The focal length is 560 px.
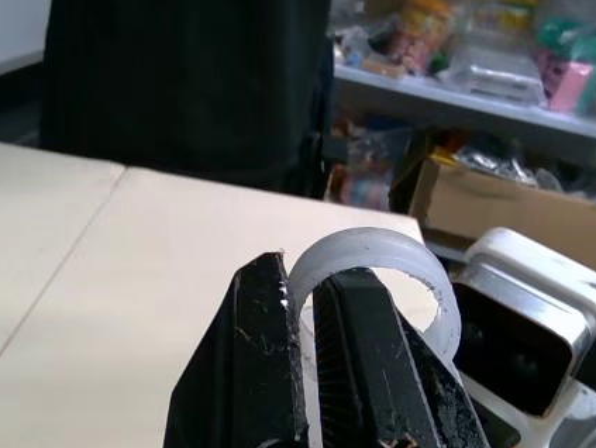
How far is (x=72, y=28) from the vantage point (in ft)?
2.56

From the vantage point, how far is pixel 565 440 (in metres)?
0.26

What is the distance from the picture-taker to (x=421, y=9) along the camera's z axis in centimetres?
163.6

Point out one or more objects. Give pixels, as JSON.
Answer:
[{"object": "plunger ring", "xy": [376, 265]}]

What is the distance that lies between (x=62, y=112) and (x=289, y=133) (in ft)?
1.14

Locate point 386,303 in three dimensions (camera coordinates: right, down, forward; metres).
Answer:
(0.012, 0.011, 0.080)

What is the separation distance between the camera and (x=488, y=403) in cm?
19.0

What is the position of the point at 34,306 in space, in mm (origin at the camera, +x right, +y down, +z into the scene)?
(-228, 71, 461)

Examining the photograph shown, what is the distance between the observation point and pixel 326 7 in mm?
806

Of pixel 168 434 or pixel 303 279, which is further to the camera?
pixel 303 279

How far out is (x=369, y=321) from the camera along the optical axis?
76mm

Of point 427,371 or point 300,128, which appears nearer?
point 427,371

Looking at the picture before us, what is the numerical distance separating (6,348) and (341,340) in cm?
42.0

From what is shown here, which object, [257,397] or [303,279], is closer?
[257,397]

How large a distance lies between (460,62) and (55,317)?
1.44m

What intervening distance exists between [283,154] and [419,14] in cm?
100.9

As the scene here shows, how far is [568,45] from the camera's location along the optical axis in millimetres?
1606

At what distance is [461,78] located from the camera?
1588 mm
